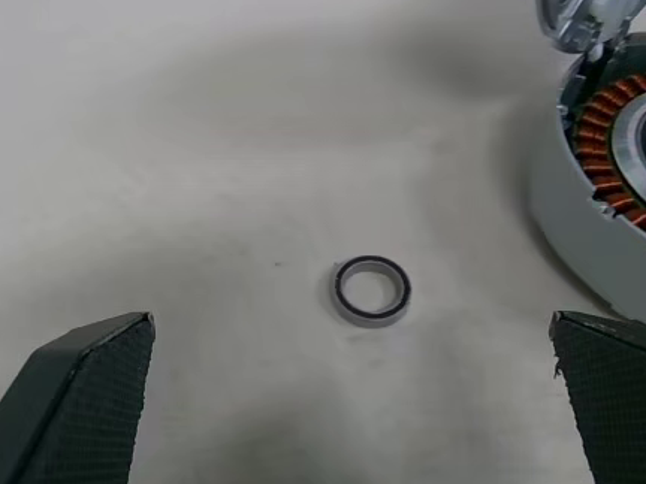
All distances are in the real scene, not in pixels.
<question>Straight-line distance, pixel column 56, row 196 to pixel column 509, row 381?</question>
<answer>13.0 cm</answer>
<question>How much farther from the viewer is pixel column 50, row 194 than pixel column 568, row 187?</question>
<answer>2.3 cm</answer>
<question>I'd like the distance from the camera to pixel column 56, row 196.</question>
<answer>16.5 cm</answer>
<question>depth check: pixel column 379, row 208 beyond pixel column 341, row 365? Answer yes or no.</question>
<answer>yes</answer>
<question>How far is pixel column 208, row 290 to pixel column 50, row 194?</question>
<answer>5.7 cm</answer>
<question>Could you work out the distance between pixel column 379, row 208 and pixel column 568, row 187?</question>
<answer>4.9 cm</answer>
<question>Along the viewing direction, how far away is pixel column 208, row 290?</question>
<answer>14.9 cm</answer>
